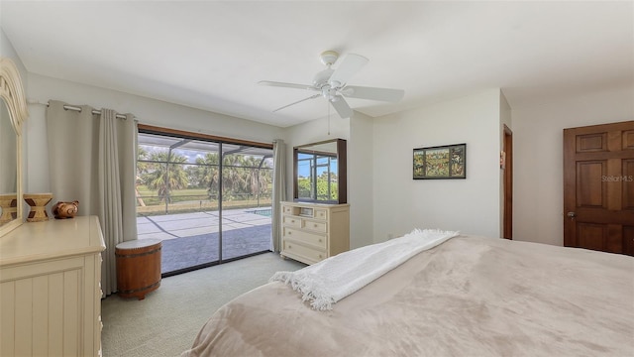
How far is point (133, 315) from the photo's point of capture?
2410 millimetres

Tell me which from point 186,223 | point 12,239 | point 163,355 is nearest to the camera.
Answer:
point 12,239

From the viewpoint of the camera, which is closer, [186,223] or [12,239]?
[12,239]

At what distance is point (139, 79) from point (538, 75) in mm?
4383

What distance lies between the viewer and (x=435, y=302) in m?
1.15

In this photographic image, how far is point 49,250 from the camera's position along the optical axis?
4.08 feet

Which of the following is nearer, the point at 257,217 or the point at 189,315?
the point at 189,315

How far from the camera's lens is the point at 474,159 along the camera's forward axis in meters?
3.12

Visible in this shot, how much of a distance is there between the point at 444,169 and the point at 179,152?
4.17 metres

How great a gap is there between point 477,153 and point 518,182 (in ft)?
4.01

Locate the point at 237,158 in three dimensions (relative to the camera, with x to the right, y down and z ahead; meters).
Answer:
(-1.54, -0.39, 4.58)

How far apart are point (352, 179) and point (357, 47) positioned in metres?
2.18

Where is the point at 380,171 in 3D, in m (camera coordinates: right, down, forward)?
(1.12, -0.13, 4.16)

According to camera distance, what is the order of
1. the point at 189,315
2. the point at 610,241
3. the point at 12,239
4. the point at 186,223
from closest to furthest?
the point at 12,239
the point at 189,315
the point at 610,241
the point at 186,223

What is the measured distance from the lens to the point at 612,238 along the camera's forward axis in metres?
2.90

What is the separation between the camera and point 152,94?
3133mm

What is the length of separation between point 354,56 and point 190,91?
237 centimetres

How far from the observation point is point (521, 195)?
3631 millimetres

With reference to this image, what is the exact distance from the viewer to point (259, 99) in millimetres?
3299

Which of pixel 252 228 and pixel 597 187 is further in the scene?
pixel 252 228

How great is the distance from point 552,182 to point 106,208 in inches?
233

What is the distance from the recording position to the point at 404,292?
4.17 ft

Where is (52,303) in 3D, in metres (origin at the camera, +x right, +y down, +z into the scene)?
(-1.39, 0.66, 1.25)
